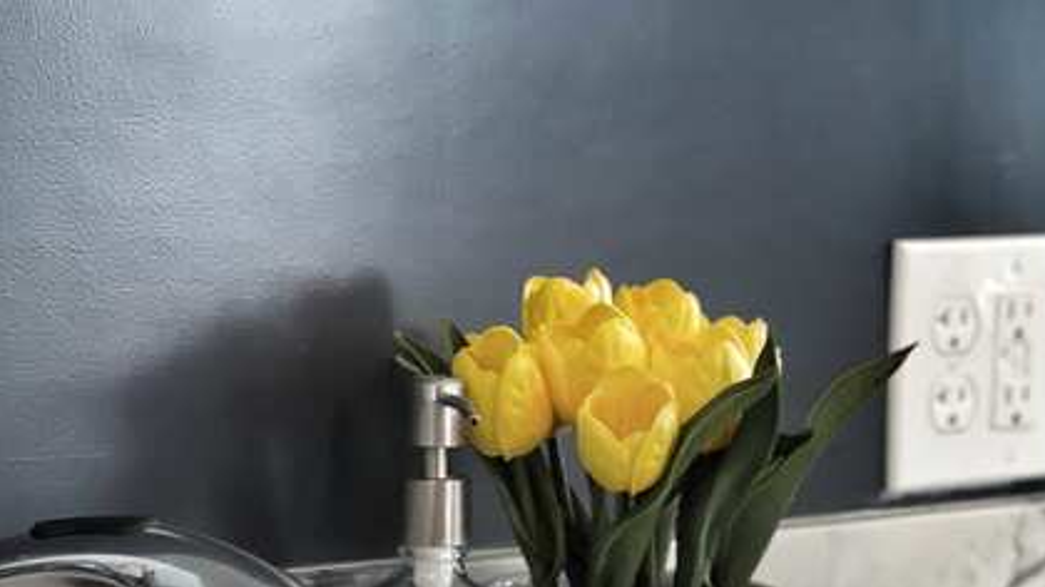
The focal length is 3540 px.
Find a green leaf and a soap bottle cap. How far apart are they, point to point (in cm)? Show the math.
Green leaf: at (725, 488), depth ≈ 134.2 cm
Soap bottle cap: at (434, 463), depth ≈ 131.2 cm
Gap in the image plane ≈ 11.1 cm
Depth gap = 134.2 - 131.2 = 3.0 cm
Distance = √(gap in the image plane² + depth gap²) = √(11.1² + 3.0²) = 11.5 cm
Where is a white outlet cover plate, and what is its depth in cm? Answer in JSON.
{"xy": [979, 356], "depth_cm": 162.8}
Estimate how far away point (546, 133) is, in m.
1.456
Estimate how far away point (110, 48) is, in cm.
132.6
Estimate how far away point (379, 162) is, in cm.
140.2
